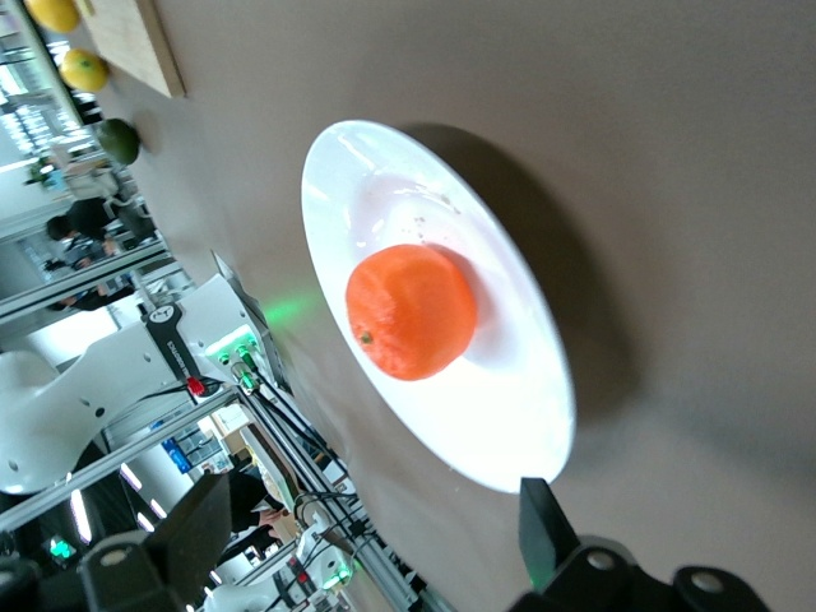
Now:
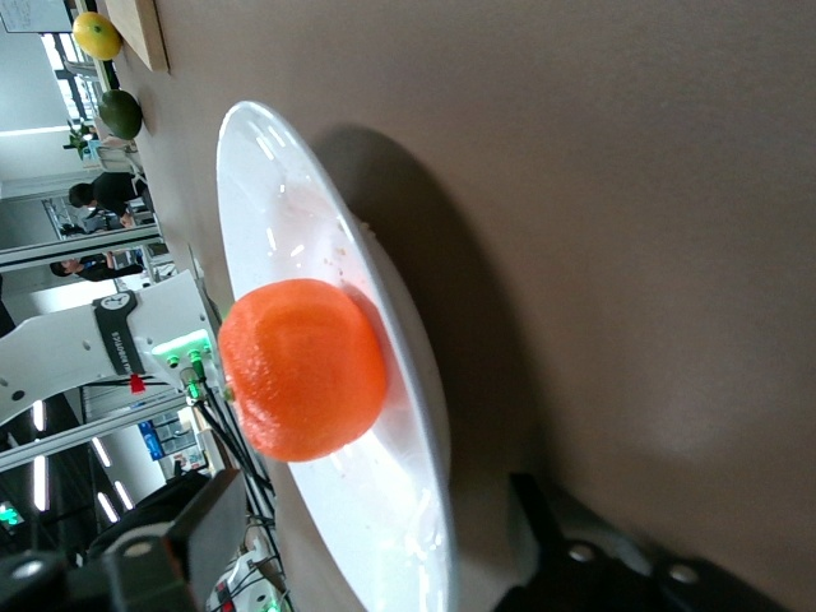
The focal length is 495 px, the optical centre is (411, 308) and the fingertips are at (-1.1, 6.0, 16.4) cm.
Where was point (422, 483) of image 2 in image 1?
[526, 366]
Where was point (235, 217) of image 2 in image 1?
[315, 210]
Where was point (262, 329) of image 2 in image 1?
[390, 283]
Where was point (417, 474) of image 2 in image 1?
[516, 364]
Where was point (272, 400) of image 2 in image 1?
[406, 332]
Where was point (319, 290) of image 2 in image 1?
[416, 249]
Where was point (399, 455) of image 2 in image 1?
[492, 361]
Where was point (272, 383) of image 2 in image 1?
[405, 319]
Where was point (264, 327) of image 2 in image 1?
[391, 280]
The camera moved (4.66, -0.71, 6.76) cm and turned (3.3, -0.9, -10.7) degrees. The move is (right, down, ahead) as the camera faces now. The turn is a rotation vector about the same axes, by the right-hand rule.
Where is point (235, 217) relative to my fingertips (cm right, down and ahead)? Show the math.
Same point in image 1: (315, 210)
Lens distortion: small
Without the rotation = (315, 210) rotated by (-3.3, 0.9, 10.7) degrees = (341, 224)
Shift in x = 341 - 235 = 106 px
Pixels from centre = 341 - 411 = -70 px
Depth = (focal length * move right - pixels from centre * move ahead) / shift = (495 * 4.66 - (-70) * 6.76) / 106 = (2306.7 - (-473.2)) / 106 = 2779.9 / 106 = 26.2 cm
Right of the camera = (x - centre x) * depth / focal length = (235 - 411) * 26.2 / 495 = -9.3 cm
Down from the camera = (y - centre y) * depth / focal length = (217 - 308) * 26.2 / 495 = -4.8 cm
Offset = (right, down, depth) - fingertips = (-9.3, -4.8, 26.2) - (-1.1, 6.0, 16.4) = (-8.2, -10.8, 9.8) cm
If I closed now, would that point be between the fingertips? no
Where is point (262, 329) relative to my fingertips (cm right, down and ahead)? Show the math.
Same point in image 1: (390, 283)
Lens distortion: small
Without the rotation = (390, 283) rotated by (-3.3, 0.9, 10.7) degrees = (400, 309)
Shift in x = 400 - 262 = 138 px
Pixels from centre = 400 - 411 = -11 px
Depth = (focal length * move right - pixels from centre * move ahead) / shift = (495 * 4.66 - (-11) * 6.76) / 138 = (2306.7 - (-74.36)) / 138 = 2381.06 / 138 = 17.3 cm
Right of the camera = (x - centre x) * depth / focal length = (262 - 411) * 17.3 / 495 = -5.2 cm
Down from the camera = (y - centre y) * depth / focal length = (329 - 308) * 17.3 / 495 = 0.7 cm
Offset = (right, down, depth) - fingertips = (-5.2, 0.7, 17.3) - (-1.1, 6.0, 16.4) = (-4.1, -5.3, 0.9) cm
If I closed now, would that point be between the fingertips? no
